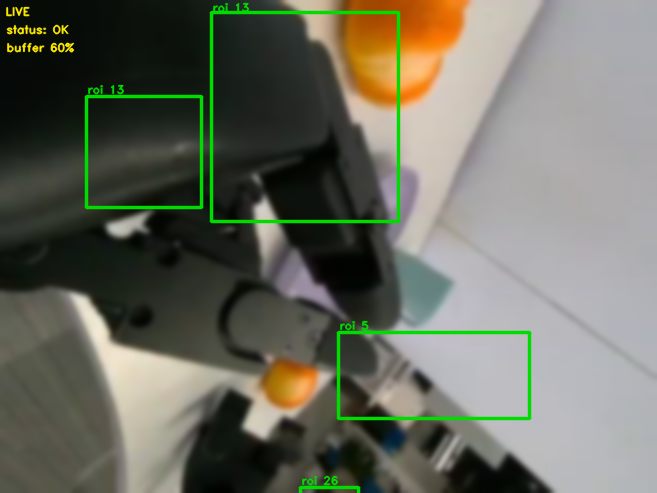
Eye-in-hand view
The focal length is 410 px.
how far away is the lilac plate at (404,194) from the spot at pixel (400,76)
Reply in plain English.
The vector from the spot at pixel (400,76) to the lilac plate at (404,194) has a length of 19.7 centimeters.
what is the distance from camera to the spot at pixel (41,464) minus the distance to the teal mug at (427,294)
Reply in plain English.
The range offset of the spot at pixel (41,464) beyond the teal mug at (427,294) is 86.6 centimeters.
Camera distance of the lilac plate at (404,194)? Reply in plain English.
In camera coordinates, the lilac plate at (404,194) has a depth of 40.6 centimeters.
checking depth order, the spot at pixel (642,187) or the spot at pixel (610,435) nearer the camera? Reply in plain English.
Of the spot at pixel (642,187) and the spot at pixel (610,435), nearest the camera position is the spot at pixel (642,187).
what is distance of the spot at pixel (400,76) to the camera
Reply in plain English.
The camera sees the spot at pixel (400,76) at a depth of 21.7 centimeters.
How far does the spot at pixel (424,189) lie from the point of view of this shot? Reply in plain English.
Seen from the camera, the spot at pixel (424,189) lies at a depth of 54.9 centimeters.
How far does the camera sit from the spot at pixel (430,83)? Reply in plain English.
The spot at pixel (430,83) lies at roughly 24.0 centimeters from the camera.
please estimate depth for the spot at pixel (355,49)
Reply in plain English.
The range from the camera to the spot at pixel (355,49) is 20.6 centimeters.
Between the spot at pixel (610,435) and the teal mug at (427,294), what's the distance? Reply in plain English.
Between the spot at pixel (610,435) and the teal mug at (427,294), the distance is 41.7 centimeters.
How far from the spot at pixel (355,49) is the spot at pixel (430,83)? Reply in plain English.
Between the spot at pixel (430,83) and the spot at pixel (355,49), the distance is 5.8 centimeters.
